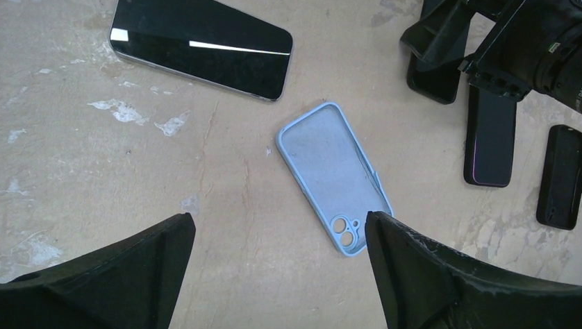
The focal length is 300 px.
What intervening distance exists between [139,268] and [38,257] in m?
0.194

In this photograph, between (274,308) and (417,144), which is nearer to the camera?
(274,308)

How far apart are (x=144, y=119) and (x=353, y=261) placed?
0.245 meters

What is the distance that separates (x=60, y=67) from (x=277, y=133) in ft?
0.581

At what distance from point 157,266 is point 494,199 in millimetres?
430

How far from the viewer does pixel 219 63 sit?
0.856 ft

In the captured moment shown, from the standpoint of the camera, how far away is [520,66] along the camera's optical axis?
0.235 meters

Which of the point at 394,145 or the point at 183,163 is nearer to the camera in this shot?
the point at 183,163

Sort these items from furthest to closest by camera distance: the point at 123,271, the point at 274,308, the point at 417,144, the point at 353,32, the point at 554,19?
the point at 417,144 → the point at 353,32 → the point at 274,308 → the point at 554,19 → the point at 123,271

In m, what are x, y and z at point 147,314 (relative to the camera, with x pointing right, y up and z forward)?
(-0.049, -0.051, 0.101)

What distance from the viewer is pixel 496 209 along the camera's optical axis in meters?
0.394

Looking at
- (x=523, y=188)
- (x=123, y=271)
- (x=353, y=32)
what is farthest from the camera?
(x=523, y=188)

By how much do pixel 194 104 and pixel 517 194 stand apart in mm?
439

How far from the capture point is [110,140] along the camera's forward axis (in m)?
0.240

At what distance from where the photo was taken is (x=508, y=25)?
0.771ft

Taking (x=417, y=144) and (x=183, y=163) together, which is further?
(x=417, y=144)

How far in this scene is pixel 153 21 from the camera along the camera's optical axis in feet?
0.793

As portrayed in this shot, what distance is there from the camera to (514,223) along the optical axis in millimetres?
407

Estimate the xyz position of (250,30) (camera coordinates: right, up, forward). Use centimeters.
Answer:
(-3.7, 12.1, 27.1)

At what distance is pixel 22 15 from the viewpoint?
0.724ft

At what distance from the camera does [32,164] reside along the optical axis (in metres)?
0.222

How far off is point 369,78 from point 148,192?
0.806 ft

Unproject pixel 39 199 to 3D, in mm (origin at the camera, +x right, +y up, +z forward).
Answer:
(-188, -26, 224)
